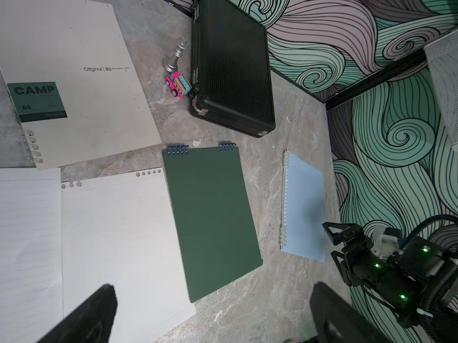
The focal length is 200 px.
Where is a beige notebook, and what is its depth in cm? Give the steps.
Position in the image: (59, 48)
Opposite edges: (10, 94), (127, 51)
Size in pixels = √((127 - 10)² + (94 - 51)²) = 125 px
True size ≈ 19.5 cm
Distance = focal length × true size / size in pixels = 200 × 19.5 / 125 = 31.2 cm
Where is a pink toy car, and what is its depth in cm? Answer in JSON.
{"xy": [178, 83], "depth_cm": 38.9}
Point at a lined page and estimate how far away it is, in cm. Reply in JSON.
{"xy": [120, 234], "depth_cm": 30.8}
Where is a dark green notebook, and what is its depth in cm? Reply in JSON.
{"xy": [217, 236], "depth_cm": 40.0}
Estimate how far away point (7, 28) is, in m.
0.28
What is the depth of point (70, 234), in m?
0.28
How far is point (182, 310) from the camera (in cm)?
33.4
